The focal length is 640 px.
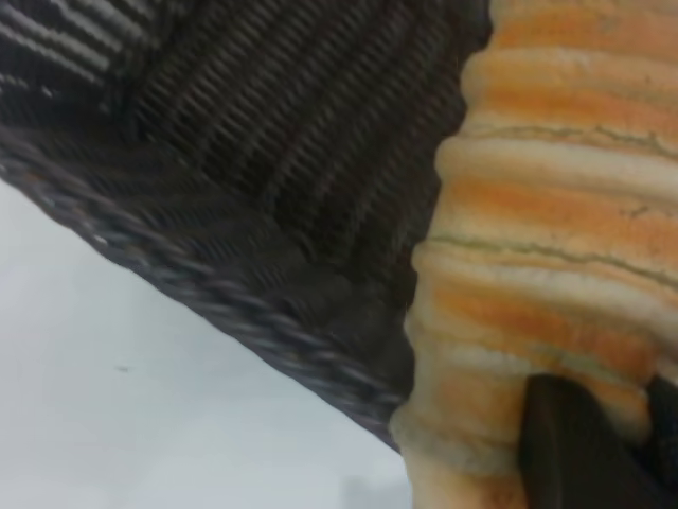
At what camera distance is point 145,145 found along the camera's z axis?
302 millimetres

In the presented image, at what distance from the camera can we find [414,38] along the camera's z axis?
0.306 meters

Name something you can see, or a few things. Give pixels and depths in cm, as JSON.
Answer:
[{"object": "bread", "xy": [551, 266], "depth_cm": 10.5}]

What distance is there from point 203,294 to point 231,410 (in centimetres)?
10.2

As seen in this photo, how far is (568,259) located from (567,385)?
0.88 inches

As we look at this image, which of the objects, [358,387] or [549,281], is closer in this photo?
[549,281]

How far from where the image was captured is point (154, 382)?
0.286 meters

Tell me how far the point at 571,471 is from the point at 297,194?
21.8cm

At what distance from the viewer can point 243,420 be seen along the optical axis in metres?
0.279

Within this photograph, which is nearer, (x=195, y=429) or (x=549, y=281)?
(x=549, y=281)

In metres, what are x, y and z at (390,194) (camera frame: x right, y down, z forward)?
(0.026, -0.030, 0.291)

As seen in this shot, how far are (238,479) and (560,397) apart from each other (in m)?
0.195

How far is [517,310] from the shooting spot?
0.107 meters

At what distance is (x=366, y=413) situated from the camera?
0.181 metres

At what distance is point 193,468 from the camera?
276 millimetres

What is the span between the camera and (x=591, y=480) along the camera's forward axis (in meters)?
0.089

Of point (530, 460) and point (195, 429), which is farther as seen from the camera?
point (195, 429)

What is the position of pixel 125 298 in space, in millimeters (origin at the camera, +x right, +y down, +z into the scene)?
(-95, 18, 296)
